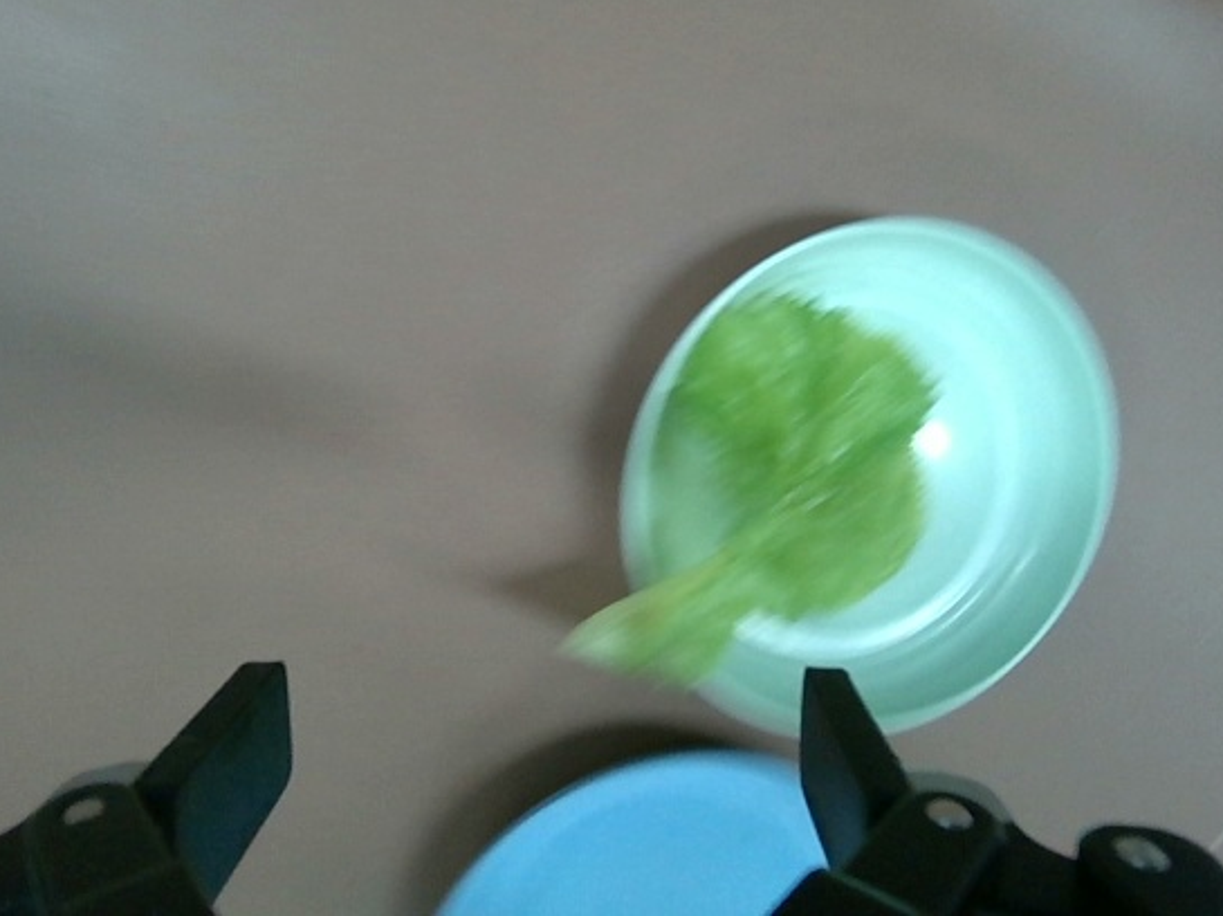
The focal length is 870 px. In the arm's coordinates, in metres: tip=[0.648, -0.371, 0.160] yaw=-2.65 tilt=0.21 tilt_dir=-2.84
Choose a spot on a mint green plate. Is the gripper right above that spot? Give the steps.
Mint green plate: at (1019, 438)
Where the gripper would land: (482, 500)
Error right in the image: about 0.217 m
Error up in the image: about 0.013 m
Image right, in the arm's axes = (cos(yaw), sin(yaw)) = (cos(-2.65), sin(-2.65)) = (-0.882, -0.472)
Image up, in the arm's axes = (-sin(yaw), cos(yaw)) = (0.472, -0.882)
Move = error right * image right + error up * image up = 0.217 * (-0.882, -0.472) + 0.013 * (0.472, -0.882) = (-0.185, -0.114) m
Goal = tip + move = (0.648, -0.371) + (-0.185, -0.114) = (0.463, -0.485) m
Length of the move = sqrt((-0.185)^2 + (-0.114)^2) = 0.217 m
Lined up (within 0.02 m)? 0.217 >= 0.02, so no
